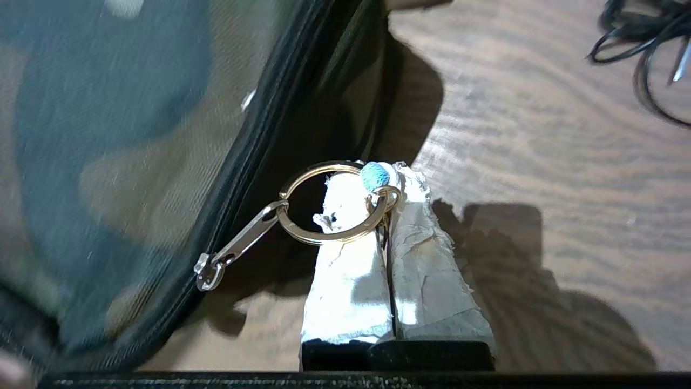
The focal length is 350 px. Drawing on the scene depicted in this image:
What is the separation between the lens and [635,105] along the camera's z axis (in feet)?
0.832

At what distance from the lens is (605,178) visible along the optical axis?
0.843 ft

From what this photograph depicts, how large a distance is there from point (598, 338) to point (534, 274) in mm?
61

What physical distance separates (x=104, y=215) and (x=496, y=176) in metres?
0.253

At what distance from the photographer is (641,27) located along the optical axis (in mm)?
240

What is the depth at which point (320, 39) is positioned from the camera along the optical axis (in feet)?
0.370

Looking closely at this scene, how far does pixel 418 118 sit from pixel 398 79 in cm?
3.7

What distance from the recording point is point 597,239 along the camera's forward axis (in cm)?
25.6

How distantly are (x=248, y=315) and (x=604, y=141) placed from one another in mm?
316

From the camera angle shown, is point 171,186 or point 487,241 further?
point 487,241

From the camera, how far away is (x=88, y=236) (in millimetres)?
133

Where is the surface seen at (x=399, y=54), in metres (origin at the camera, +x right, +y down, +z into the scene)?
(0.043, -0.119, 0.291)

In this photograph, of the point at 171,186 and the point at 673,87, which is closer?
the point at 171,186

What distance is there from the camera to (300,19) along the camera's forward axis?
108 millimetres

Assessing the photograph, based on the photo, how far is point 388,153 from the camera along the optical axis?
288 mm

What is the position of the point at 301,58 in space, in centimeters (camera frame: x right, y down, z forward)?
(-1.5, -4.4, 11.0)

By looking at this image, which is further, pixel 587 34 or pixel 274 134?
pixel 587 34
